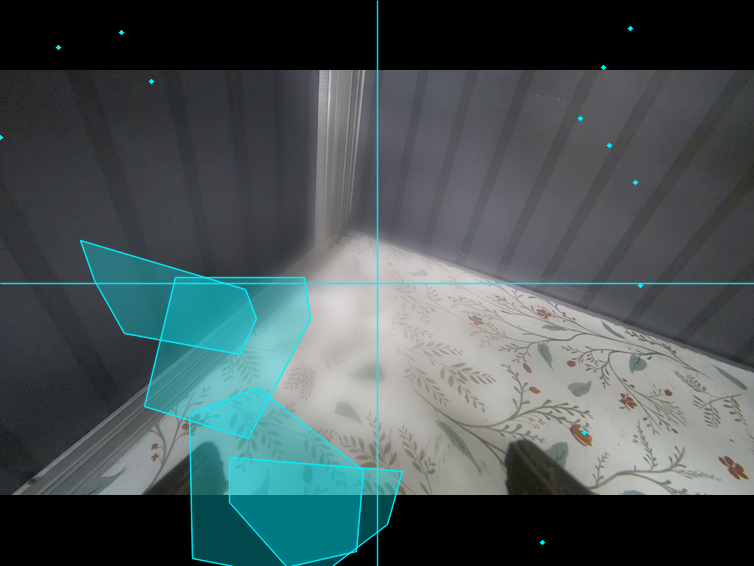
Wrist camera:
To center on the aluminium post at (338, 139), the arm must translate left.
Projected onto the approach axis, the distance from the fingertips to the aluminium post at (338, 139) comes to 38 cm.
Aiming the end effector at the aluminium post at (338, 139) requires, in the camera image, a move up.
